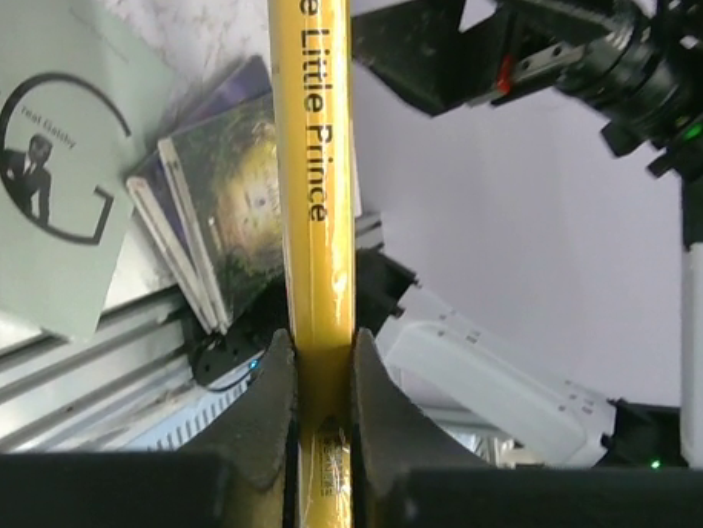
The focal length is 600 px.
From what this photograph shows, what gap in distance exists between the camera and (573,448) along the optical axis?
45.9cm

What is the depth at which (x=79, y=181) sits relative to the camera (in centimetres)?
38.0

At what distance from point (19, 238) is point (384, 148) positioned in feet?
1.745

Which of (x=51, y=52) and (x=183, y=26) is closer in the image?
(x=51, y=52)

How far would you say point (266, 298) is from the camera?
1.695 feet

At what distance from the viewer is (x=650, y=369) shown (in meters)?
0.738

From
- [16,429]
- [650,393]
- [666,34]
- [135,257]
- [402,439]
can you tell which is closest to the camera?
[402,439]

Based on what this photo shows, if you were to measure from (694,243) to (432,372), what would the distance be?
21.4 cm

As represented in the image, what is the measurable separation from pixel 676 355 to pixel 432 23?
1.873ft

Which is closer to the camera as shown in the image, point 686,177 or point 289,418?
point 289,418

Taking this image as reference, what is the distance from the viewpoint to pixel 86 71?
0.385 meters

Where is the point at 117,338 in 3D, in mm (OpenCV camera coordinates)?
(-170, 54, 429)

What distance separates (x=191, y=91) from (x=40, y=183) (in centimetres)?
18.5

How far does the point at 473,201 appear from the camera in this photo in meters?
0.770

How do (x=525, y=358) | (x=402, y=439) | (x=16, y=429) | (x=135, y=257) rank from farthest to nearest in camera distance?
(x=525, y=358), (x=135, y=257), (x=16, y=429), (x=402, y=439)

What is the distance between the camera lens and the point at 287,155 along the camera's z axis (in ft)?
0.379

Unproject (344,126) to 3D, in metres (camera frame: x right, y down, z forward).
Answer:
(-0.001, -0.026, 0.115)

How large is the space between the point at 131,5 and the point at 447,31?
251 millimetres

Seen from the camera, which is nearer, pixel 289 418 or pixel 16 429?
pixel 289 418

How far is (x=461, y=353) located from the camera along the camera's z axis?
476 mm

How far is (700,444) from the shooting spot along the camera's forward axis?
41.5 centimetres

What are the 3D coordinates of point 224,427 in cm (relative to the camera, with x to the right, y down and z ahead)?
(-1.9, 2.5, 8.9)

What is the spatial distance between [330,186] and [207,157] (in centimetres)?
35.7
